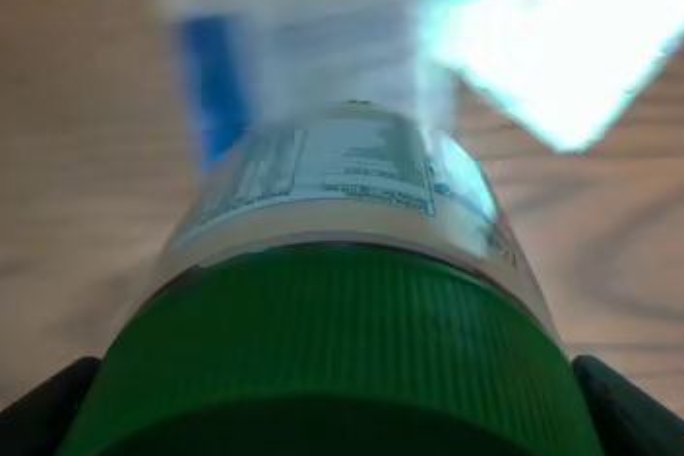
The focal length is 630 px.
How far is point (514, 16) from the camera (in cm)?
19.9
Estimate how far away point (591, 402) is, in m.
0.080
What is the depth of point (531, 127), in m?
0.235
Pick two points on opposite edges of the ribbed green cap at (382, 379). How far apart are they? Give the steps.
Real span ~ 5.5 cm
Opposite edges: (95, 381), (572, 379)
Span in the image = sqrt((572 - 95)**2 + (381 - 379)**2) = 477 px
